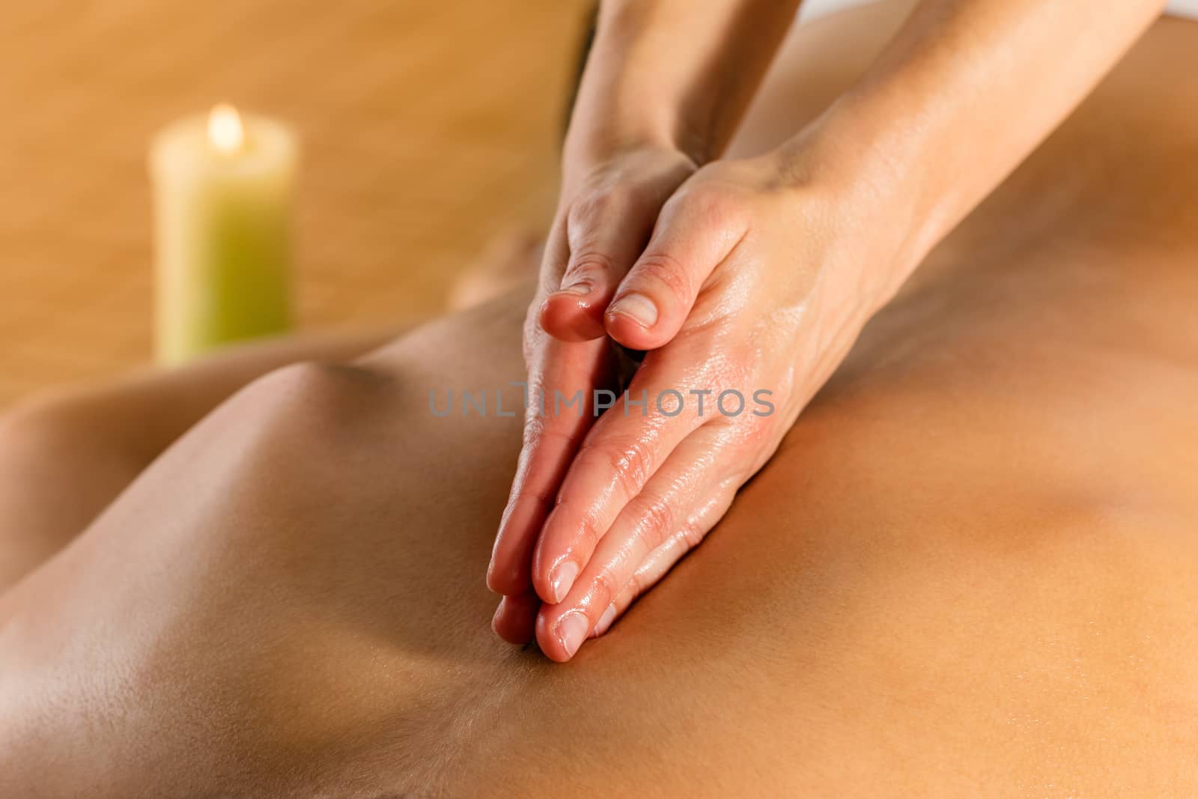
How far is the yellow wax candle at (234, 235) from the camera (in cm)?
139.7
